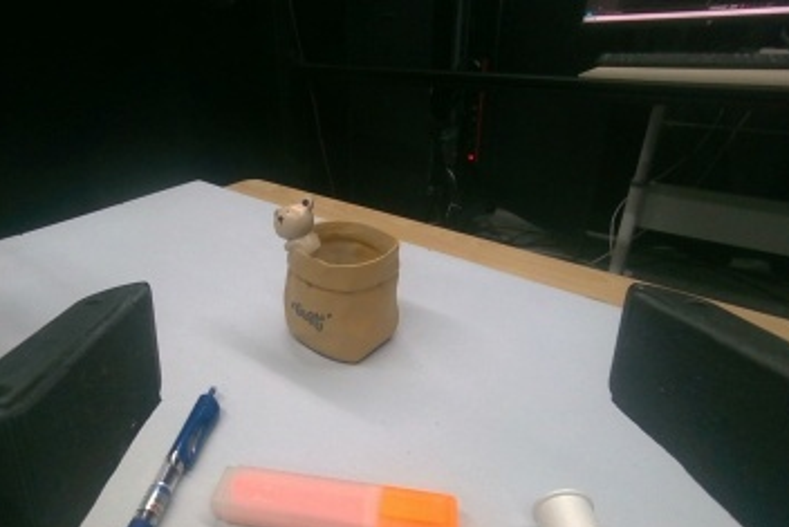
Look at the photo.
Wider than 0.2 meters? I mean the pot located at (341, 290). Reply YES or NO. NO
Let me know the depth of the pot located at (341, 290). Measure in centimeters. It's about 31 centimeters away.
